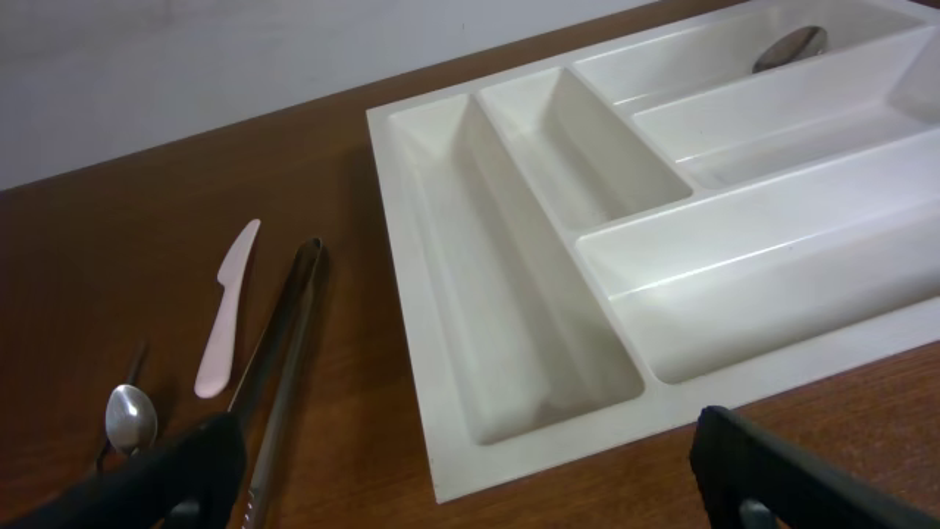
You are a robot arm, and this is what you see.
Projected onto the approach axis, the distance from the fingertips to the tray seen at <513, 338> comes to 155 millimeters.
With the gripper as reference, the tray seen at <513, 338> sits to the right.
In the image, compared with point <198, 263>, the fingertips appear lower.
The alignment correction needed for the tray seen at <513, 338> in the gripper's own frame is 24 millimeters right and 85 millimeters down.
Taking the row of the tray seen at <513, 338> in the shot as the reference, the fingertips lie below it.
